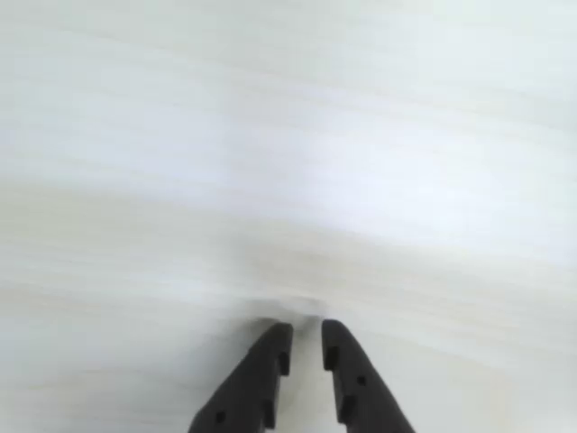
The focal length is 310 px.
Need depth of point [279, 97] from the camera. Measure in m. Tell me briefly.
I'd say 0.120m.

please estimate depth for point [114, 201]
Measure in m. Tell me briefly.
About 0.119m from the camera.

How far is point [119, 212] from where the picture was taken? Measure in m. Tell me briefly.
The depth is 0.119m.

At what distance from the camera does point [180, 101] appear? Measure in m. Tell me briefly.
It's about 0.119m away.

